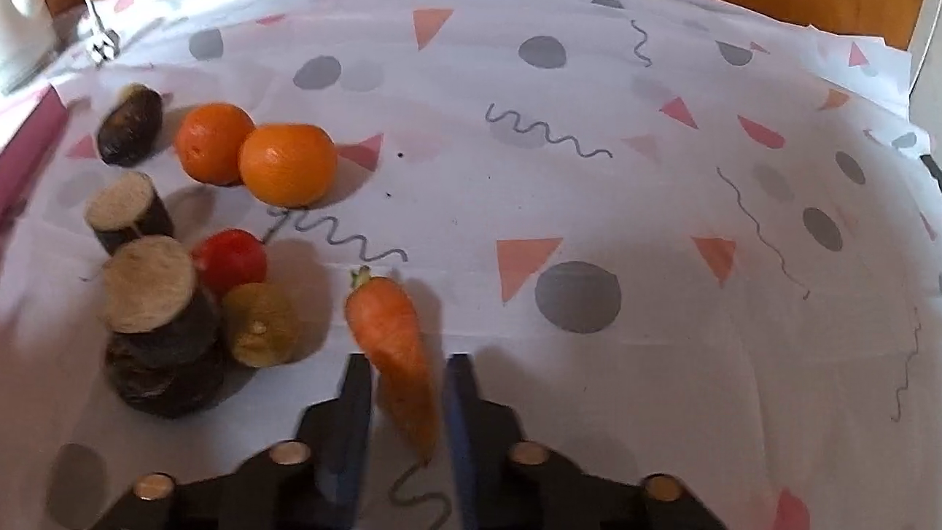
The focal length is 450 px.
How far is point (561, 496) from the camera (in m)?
0.064
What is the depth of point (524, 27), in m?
0.249
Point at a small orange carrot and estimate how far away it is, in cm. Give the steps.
Location: (395, 343)
Edge pixels: (365, 277), (435, 447)
Size in pixels = √((435 - 365)² + (447 - 277)²) = 184 px
Physical size ≈ 5.7 cm
Distance = focal length · physical size / size in pixels = 450 · 5.7 / 184 = 13.9 cm
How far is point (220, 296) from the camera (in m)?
0.139
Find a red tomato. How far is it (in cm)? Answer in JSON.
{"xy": [231, 260], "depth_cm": 14.2}
